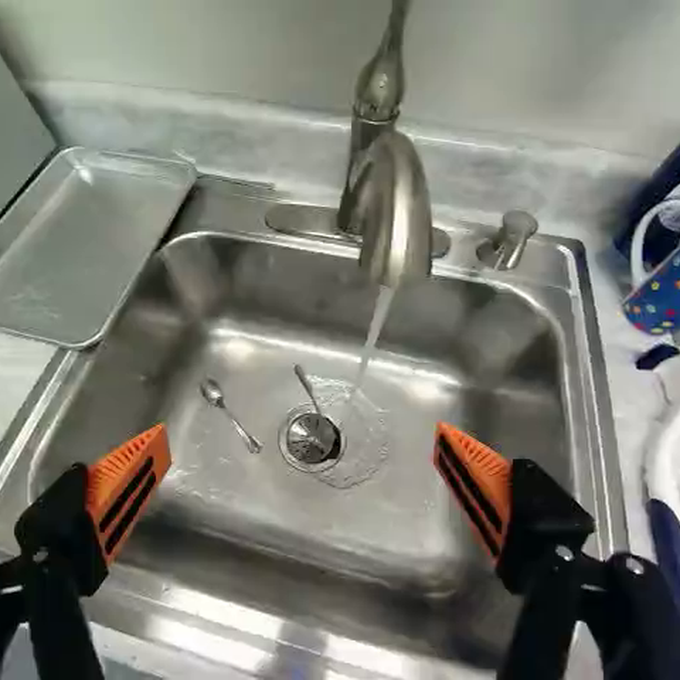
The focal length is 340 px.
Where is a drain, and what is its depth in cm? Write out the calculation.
Location: (309, 435)
Edges: (284, 423), (336, 461)
Size in the image = sqrt((336 - 284)^2 + (461 - 423)^2) = 64 px
True size: about 10.7 cm
Distance = focal length * true size / size in the image = 340 * 10.7 / 64 = 56.8 cm
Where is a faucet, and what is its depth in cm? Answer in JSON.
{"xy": [386, 204], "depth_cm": 23.0}
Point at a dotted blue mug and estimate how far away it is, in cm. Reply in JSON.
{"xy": [672, 296], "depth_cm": 36.5}
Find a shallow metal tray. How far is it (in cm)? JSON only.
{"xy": [51, 275], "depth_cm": 46.1}
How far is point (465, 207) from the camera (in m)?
0.494
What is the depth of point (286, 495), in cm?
54.2
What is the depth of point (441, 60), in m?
0.375
